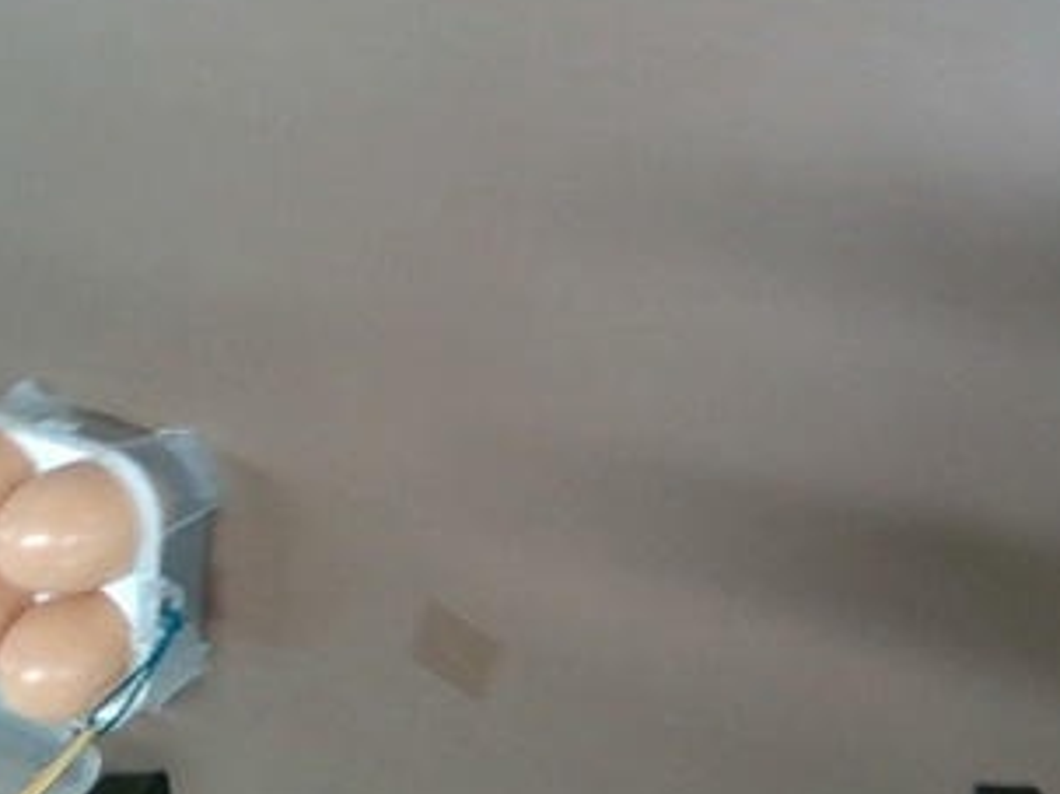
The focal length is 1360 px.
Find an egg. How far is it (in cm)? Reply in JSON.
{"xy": [71, 529], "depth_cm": 42.9}
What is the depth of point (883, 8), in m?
0.365
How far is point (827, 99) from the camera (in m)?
0.373
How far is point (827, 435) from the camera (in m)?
0.385
